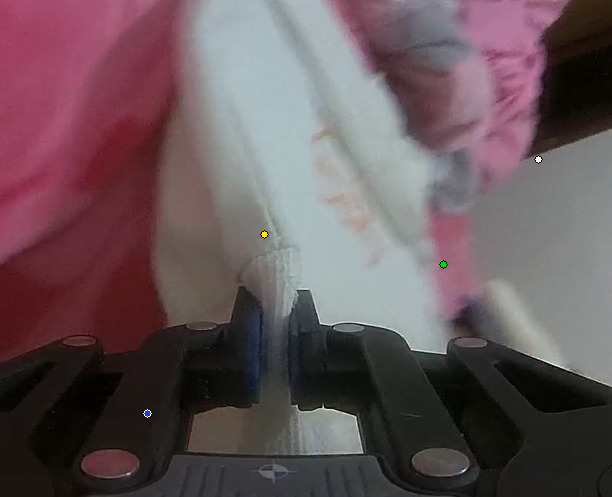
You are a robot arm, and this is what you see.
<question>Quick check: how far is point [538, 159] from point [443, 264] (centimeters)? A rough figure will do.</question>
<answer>Around 167 cm.</answer>
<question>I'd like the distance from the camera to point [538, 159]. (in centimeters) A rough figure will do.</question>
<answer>Around 228 cm.</answer>
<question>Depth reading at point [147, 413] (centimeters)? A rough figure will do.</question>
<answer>Around 8 cm.</answer>
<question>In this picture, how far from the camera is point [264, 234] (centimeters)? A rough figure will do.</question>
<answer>Around 15 cm.</answer>
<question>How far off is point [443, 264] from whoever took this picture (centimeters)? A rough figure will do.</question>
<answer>Around 87 cm.</answer>
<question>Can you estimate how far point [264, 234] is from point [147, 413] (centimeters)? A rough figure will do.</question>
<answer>Around 8 cm.</answer>
